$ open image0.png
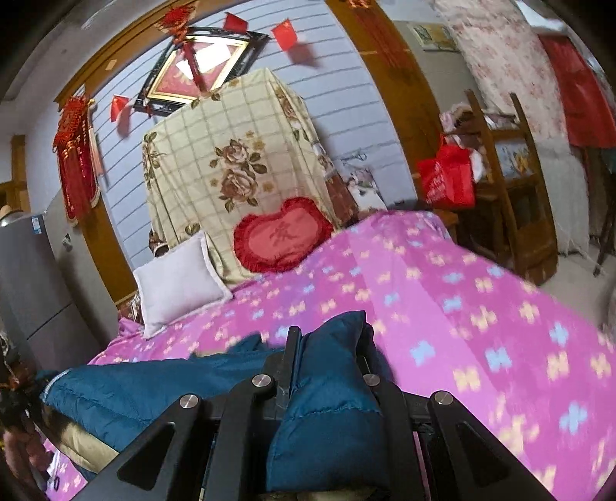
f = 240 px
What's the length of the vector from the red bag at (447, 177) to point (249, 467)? About 44.3 inches.
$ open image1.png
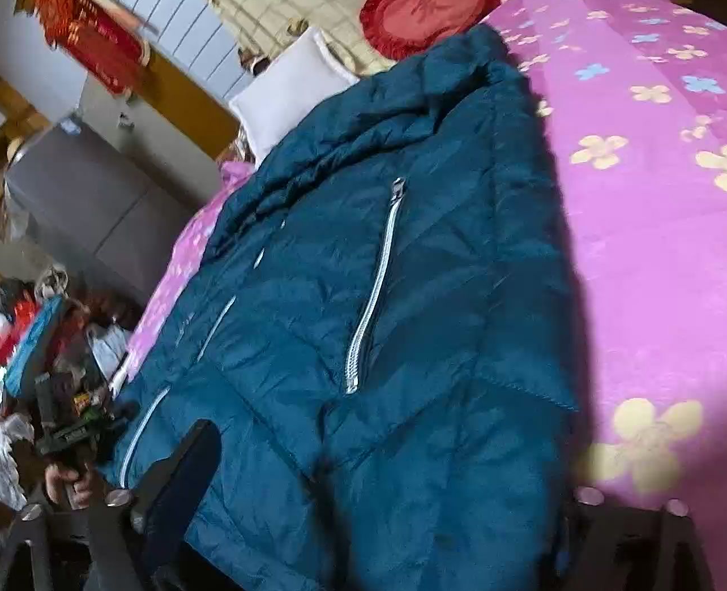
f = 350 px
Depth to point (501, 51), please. About 11.2 inches.
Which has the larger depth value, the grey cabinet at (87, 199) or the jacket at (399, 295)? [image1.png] The grey cabinet.
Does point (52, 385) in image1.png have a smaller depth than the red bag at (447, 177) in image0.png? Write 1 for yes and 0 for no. 1
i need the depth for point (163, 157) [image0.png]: About 36.4 inches.
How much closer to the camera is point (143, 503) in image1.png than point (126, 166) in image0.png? 37.9 inches.
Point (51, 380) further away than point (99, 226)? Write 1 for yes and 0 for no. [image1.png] 0
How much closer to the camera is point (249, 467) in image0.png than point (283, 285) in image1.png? 8.3 inches.
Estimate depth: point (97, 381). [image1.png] About 46.8 inches.
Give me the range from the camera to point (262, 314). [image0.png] About 24.7 inches.
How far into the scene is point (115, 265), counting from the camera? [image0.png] About 46.9 inches.
